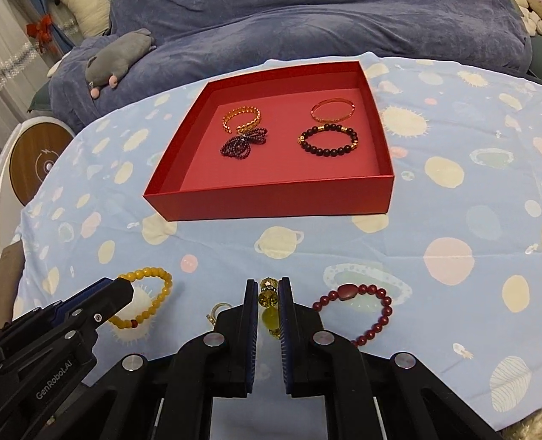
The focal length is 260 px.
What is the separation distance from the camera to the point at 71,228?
34.5cm

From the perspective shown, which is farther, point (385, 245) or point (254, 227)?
point (254, 227)

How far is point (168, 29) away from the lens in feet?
3.64

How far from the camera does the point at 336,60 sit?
424 mm

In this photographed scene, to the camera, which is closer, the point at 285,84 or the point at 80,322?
the point at 80,322

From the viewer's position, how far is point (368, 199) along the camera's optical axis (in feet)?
0.70

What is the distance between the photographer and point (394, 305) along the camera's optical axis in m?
0.18

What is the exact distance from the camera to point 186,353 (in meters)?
0.07

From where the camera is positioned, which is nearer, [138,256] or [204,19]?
[138,256]

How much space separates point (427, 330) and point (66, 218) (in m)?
0.54

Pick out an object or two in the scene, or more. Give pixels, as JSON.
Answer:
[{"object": "small gold earring", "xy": [218, 312]}]

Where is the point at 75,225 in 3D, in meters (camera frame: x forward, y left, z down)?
(0.345, 0.321, 0.008)

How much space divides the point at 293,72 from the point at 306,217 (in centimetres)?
24.1

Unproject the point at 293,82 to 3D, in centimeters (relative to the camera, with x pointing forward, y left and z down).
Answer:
(36.1, -3.5, -21.0)

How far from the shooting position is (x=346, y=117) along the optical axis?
314mm

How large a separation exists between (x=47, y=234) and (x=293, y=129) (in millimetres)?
474

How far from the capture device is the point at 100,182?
0.39 metres

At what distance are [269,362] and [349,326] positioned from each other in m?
0.07
